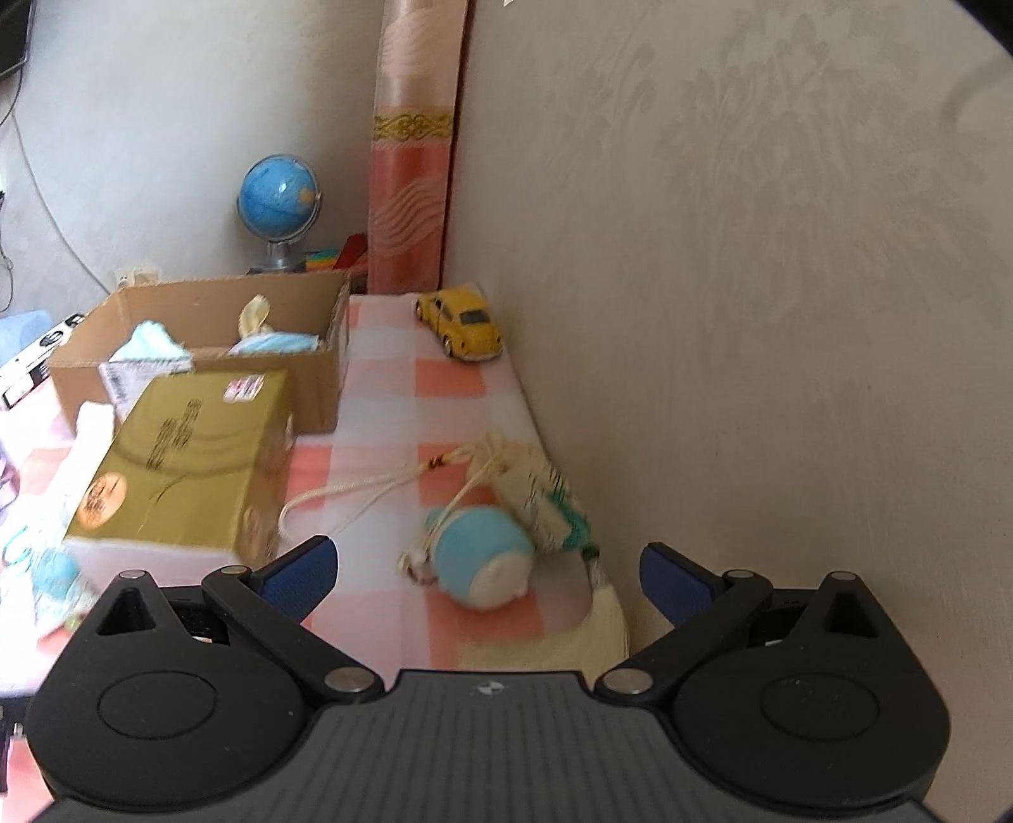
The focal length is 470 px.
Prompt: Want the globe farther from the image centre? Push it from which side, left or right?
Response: Right

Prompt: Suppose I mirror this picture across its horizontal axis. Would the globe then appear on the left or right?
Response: Left

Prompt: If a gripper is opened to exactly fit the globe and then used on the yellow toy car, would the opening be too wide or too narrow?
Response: Too wide

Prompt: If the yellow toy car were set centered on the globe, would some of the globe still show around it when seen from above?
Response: Yes

